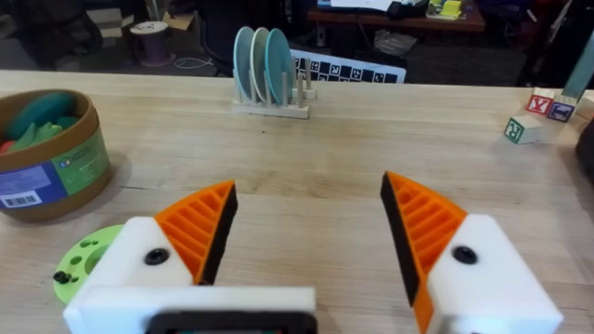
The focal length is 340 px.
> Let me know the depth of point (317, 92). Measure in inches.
23.8 inches
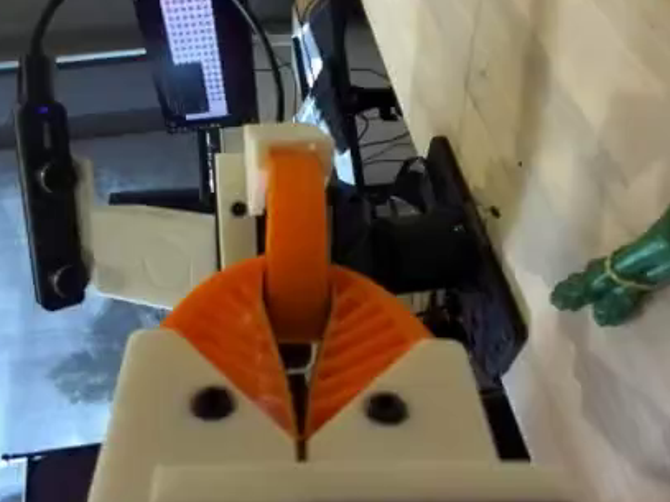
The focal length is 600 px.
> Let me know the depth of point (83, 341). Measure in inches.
92.5 inches
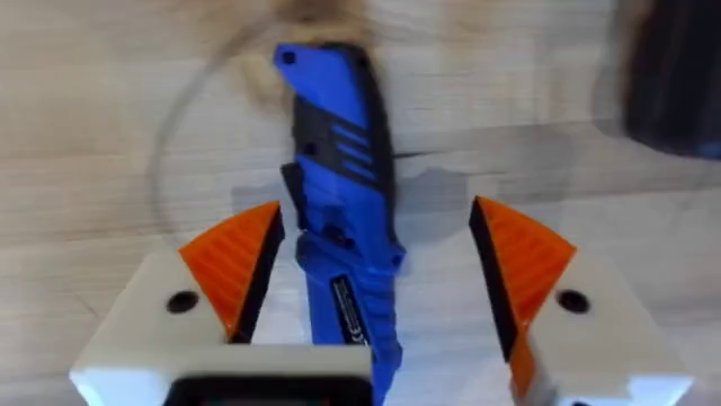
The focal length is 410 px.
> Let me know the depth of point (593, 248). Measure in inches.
10.1 inches
